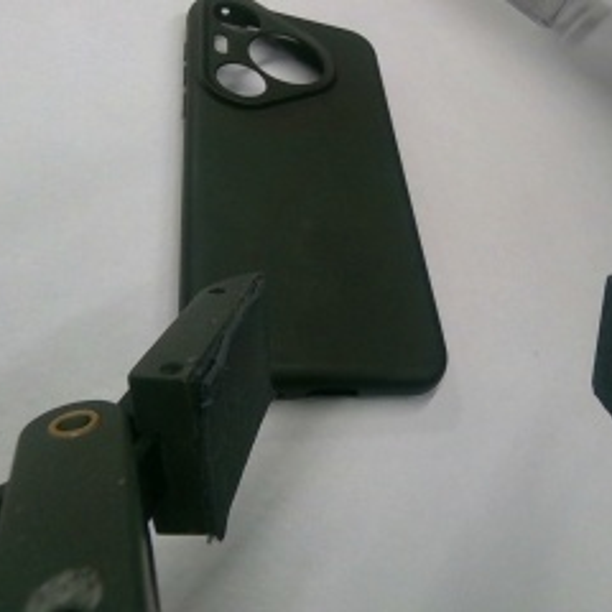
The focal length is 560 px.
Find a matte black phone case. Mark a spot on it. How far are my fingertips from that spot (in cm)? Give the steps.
Where the fingertips would meet: at (426, 316), depth ≈ 11.2 cm
Matte black phone case: at (297, 202), depth ≈ 17.8 cm
Forward = object depth − fingertip depth = 17.8 − 11.2 = 6.6 cm
Right of the fingertips ≈ -3.6 cm
Down from the fingertips ≈ -3.5 cm
Distance = √(forward² + right² + down²) = √(6.6² + (-3.6)² + (-3.5)²) = 8.3 cm
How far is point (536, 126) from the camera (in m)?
0.274
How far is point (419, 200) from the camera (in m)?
0.216
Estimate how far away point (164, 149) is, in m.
0.183
